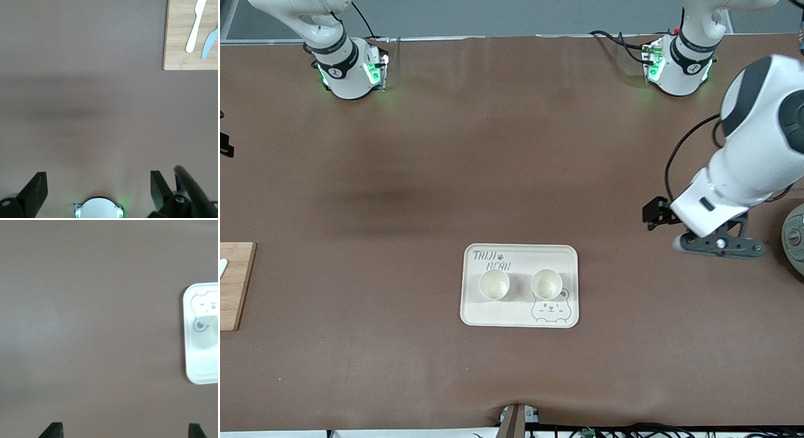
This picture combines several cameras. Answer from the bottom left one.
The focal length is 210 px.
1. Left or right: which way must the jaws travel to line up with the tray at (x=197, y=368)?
right
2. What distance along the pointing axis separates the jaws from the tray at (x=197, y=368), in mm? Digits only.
321
